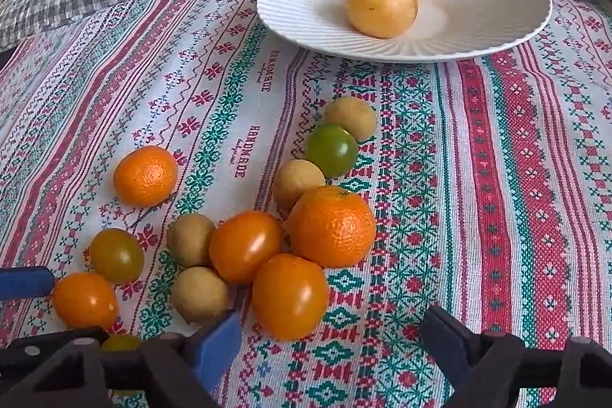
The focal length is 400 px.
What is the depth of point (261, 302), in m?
0.16
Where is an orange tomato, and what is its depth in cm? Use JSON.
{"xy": [290, 292], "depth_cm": 15.3}
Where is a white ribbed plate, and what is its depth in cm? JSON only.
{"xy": [485, 2], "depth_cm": 24.7}
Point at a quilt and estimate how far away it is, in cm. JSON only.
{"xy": [535, 184], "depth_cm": 18.6}
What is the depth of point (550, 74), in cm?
22.2
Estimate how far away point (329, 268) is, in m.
0.17
